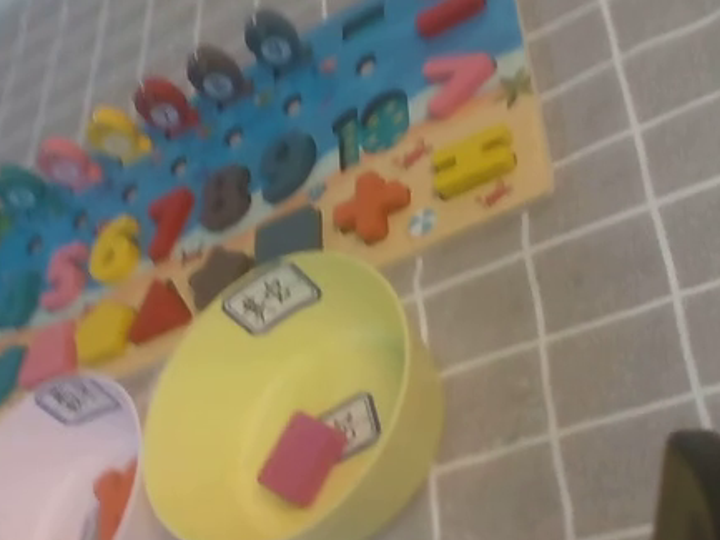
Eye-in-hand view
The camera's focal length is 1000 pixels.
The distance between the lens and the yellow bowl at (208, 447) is 40.0 centimetres.
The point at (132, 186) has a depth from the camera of 57.1 centimetres.
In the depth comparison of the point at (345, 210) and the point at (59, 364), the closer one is the point at (345, 210).
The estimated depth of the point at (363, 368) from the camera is 39.6 centimetres.
